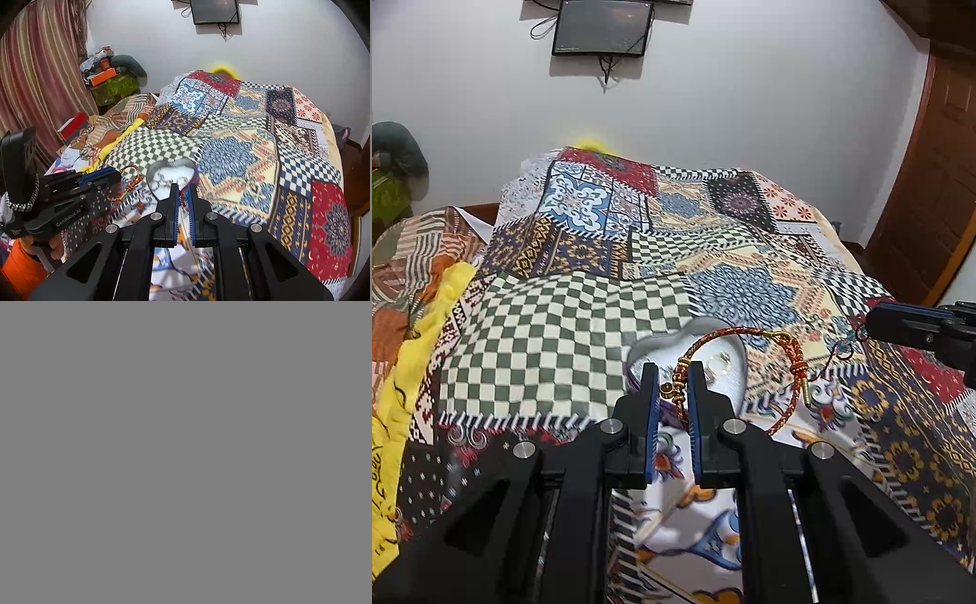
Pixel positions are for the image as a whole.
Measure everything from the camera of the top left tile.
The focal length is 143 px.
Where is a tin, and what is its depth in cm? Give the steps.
Location: (171, 170)
Edge pixels: (148, 187), (192, 161)
Apparent size = √((192 − 148)² + (187 − 161)²) = 51 px
Actual size ≈ 9.8 cm
Distance from the camera = focal length × actual size ÷ apparent size = 143 × 9.8 ÷ 51 = 27.5 cm
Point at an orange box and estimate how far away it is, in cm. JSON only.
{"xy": [102, 76], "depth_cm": 117.3}
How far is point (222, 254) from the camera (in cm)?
4.9
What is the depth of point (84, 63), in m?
1.28
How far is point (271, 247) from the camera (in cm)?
4.8
